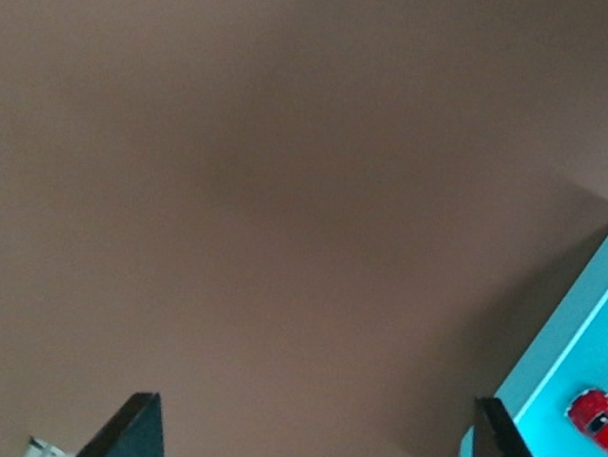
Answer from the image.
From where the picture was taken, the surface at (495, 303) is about 52.3 cm away.
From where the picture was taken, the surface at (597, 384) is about 51.4 cm away.
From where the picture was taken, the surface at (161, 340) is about 62.7 cm away.
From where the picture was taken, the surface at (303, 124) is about 54.0 cm away.
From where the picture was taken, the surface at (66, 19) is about 58.4 cm away.
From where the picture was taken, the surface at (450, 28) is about 48.7 cm away.
